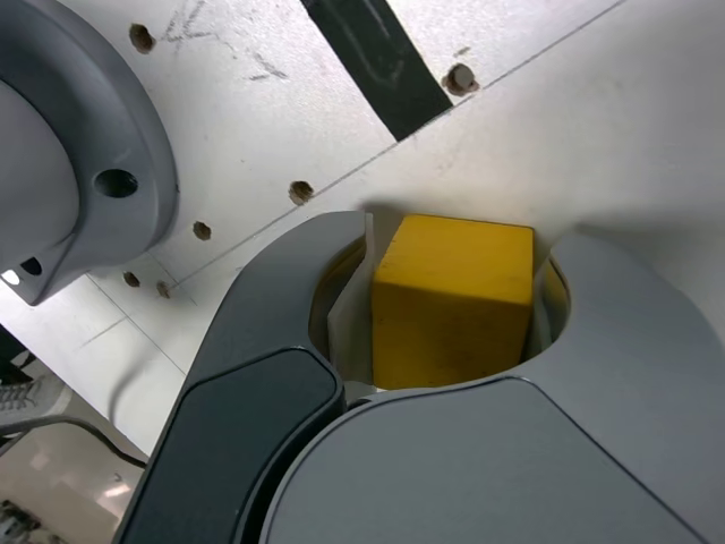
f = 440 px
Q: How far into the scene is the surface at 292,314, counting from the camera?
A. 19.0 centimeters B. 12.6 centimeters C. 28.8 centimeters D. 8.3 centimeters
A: D
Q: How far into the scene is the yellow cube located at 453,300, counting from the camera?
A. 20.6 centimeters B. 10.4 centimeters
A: B
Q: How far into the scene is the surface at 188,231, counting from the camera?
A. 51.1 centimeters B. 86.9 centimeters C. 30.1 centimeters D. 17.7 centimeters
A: D
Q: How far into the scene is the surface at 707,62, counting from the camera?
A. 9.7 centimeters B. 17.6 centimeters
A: A
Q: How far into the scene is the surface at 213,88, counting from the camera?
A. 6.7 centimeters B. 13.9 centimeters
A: B
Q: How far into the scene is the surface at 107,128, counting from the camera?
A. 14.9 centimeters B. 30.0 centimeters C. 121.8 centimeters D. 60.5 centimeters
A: A
